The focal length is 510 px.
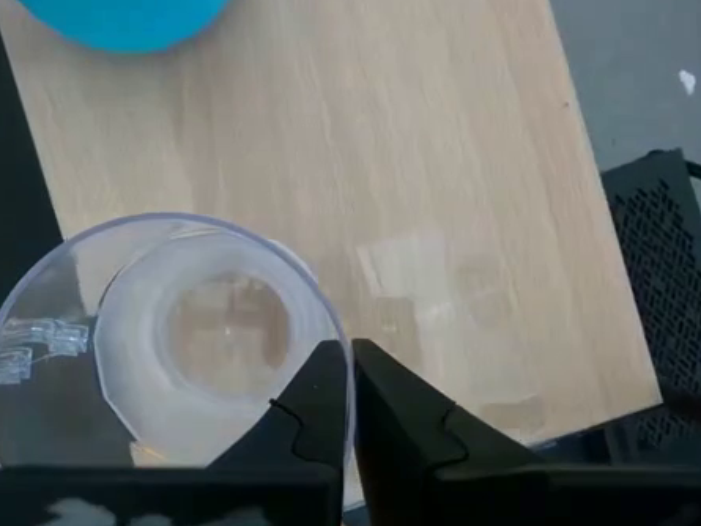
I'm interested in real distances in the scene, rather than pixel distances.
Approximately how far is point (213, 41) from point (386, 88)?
67 millimetres

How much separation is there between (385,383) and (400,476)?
17 millimetres

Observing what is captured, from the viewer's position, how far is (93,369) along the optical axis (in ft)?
0.423

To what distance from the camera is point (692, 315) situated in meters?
0.665

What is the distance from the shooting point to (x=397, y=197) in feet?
0.647

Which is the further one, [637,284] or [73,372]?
[637,284]

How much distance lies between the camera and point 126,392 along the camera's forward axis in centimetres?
13.3

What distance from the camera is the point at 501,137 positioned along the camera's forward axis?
8.01 inches

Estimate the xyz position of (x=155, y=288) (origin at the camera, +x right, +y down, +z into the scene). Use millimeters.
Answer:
(-55, 7, 139)

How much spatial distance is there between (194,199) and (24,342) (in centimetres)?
8.3

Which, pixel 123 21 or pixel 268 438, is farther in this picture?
pixel 123 21

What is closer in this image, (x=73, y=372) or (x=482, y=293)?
(x=73, y=372)

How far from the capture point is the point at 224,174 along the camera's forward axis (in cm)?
18.6

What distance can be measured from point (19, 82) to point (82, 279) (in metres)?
0.100

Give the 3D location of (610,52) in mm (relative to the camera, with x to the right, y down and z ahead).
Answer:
(602, -491, 1264)

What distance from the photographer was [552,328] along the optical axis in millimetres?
204

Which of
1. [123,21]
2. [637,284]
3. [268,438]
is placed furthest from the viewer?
[637,284]

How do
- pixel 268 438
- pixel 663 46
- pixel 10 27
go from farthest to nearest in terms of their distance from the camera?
pixel 663 46 > pixel 10 27 > pixel 268 438

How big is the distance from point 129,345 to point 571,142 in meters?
0.176

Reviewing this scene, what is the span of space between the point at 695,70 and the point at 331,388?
5.055 ft

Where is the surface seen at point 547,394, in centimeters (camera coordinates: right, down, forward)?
(7.5, 5.1, 20.4)

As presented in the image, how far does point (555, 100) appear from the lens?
20.6cm

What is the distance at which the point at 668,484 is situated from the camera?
35 millimetres
